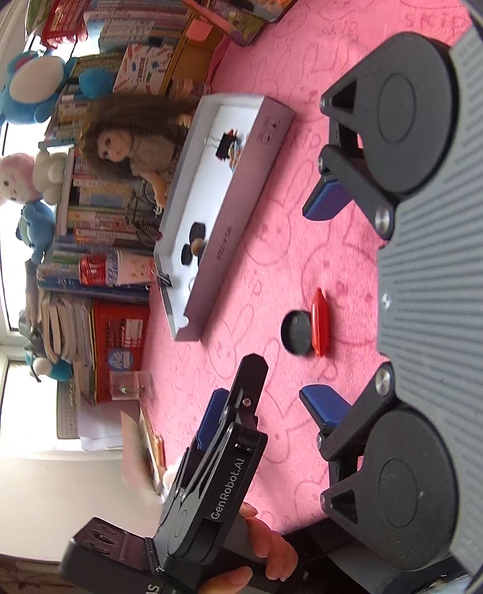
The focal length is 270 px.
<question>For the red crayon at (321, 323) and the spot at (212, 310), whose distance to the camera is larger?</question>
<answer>spot at (212, 310)</answer>
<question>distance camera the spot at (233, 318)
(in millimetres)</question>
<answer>291</answer>
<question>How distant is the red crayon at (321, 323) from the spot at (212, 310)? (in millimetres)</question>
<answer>183</answer>
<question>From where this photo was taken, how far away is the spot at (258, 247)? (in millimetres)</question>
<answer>258</answer>
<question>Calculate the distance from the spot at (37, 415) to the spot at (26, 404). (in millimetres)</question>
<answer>64</answer>
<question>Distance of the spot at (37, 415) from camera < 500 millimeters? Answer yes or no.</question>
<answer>no</answer>
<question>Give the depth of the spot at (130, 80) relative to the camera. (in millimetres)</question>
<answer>392</answer>
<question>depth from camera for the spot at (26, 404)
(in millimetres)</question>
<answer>702</answer>
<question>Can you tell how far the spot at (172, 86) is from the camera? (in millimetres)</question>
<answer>412</answer>
